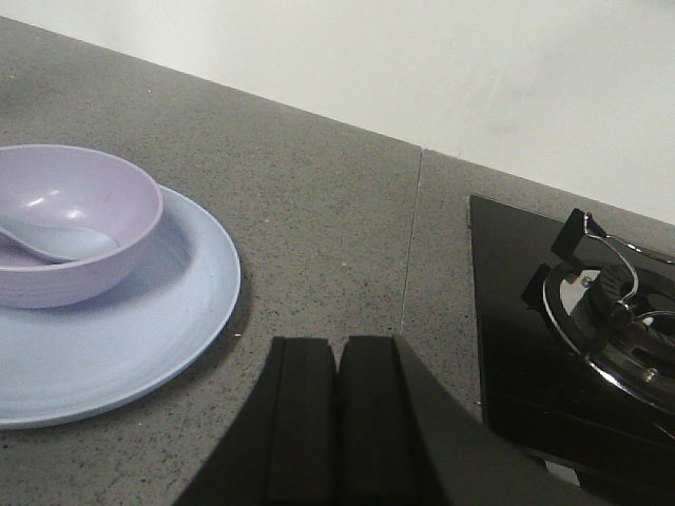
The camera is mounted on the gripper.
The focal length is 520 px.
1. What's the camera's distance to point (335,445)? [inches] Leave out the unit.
3
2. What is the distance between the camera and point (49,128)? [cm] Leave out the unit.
50
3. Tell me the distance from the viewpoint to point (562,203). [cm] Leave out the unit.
64
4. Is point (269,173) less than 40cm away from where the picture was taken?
No
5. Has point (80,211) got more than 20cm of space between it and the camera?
Yes
